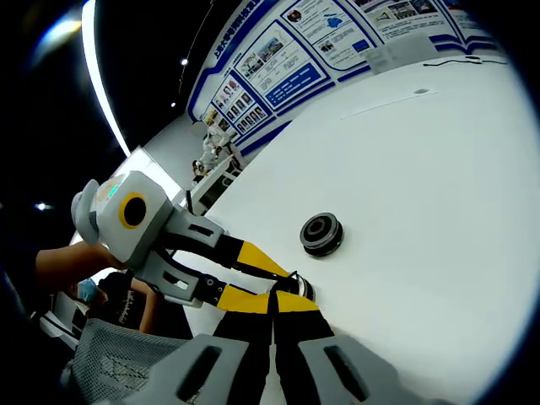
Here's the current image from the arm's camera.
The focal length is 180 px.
Q1. I need to know which of the surface at x=249, y=157 and the surface at x=364, y=82 is farther from the camera.
A1. the surface at x=249, y=157

Q2. What's the distance to the surface at x=337, y=123 from the camera position?
A2. 16.4 inches

Q3. the depth at the surface at x=220, y=108?
A3. 122.1 inches

Q4. What's the distance from my viewpoint to the surface at x=321, y=216?
A4. 7.0 inches

